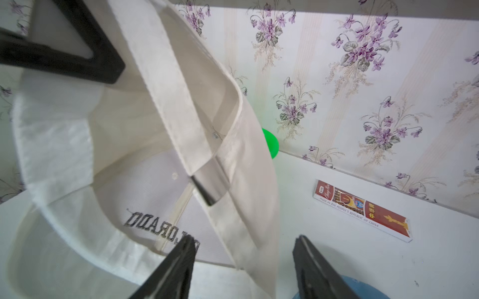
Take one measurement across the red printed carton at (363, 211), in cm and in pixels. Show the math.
Physical span: about 5.0 cm
Opposite edges: (360, 220), (369, 201)
Span in the image = sqrt((369 - 360)^2 + (220 - 201)^2) = 21 px
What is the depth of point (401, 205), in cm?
40.5
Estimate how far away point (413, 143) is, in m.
0.41
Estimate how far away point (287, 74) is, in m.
0.46
